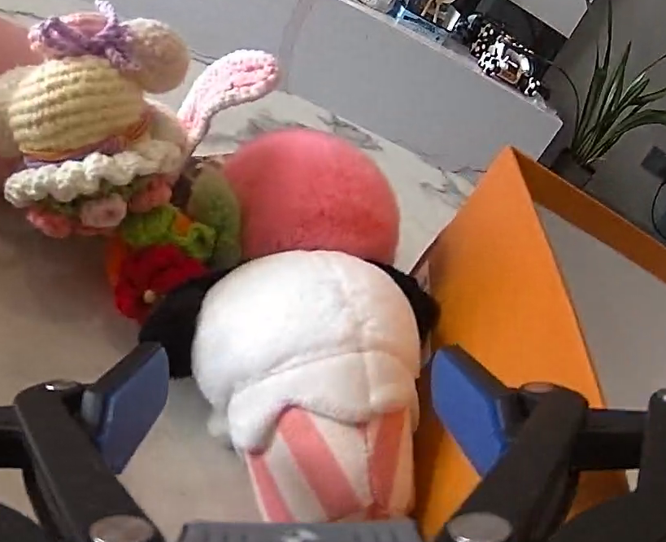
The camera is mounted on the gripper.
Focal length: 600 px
Between the point at x=58, y=154 and the point at x=352, y=228, the one that lies farther from the camera is the point at x=352, y=228.
The camera sees the point at x=17, y=491 at a depth of 6 in.
The point at x=56, y=416 sits 3 in from the camera.
The distance from the point at x=56, y=416 to the point at x=311, y=264 is 5 in.
